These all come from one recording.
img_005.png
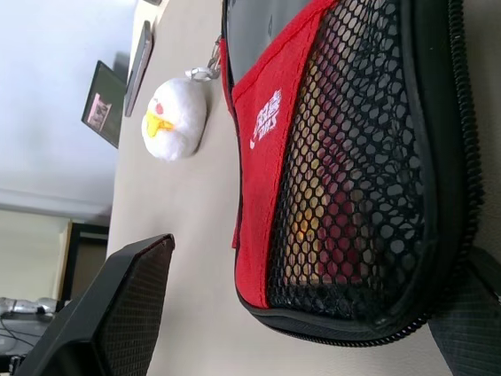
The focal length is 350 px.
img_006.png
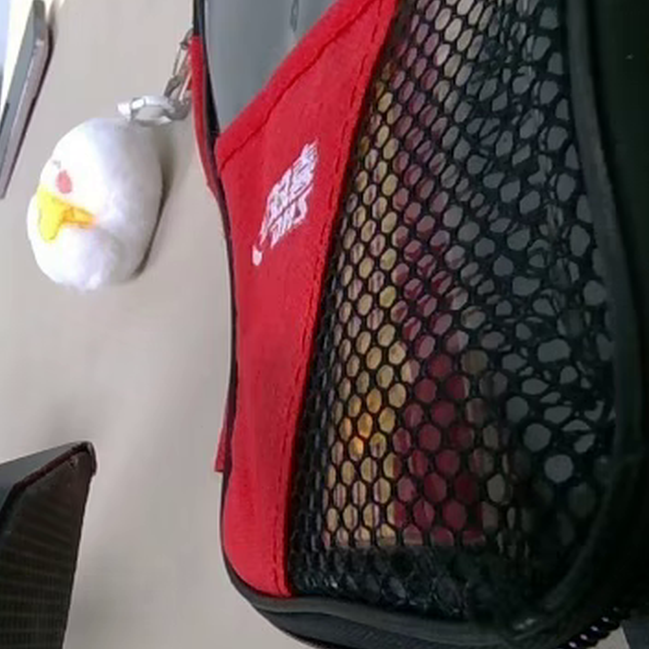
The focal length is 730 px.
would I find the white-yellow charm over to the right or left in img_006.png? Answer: Left
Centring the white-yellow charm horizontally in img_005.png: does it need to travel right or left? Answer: Right
